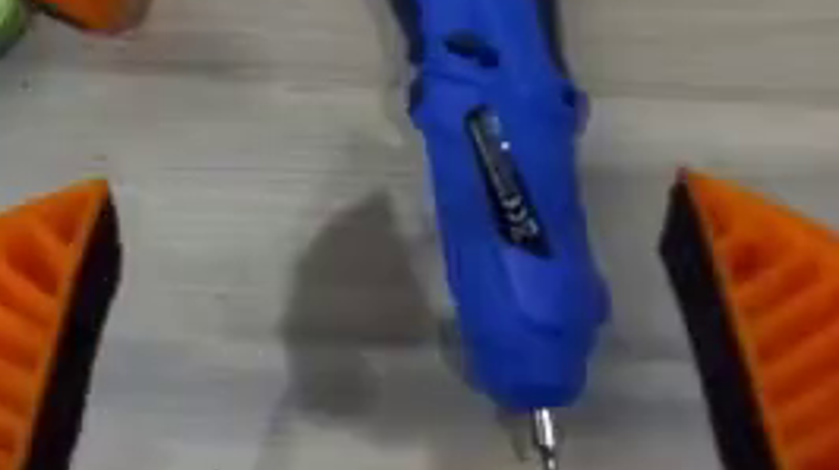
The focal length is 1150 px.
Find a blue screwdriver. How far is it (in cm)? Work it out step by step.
Pixel: (496, 102)
Endpoints: (428, 151), (582, 117)
Size in the image = sqrt((582 - 428)^2 + (151 - 117)^2) = 158 px
Real size ≈ 5.0 cm
Distance from the camera = focal length * real size / size in the image = 1150 * 5.0 / 158 = 36.4 cm
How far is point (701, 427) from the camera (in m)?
0.384
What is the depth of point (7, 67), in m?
0.412
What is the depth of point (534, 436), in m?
0.372
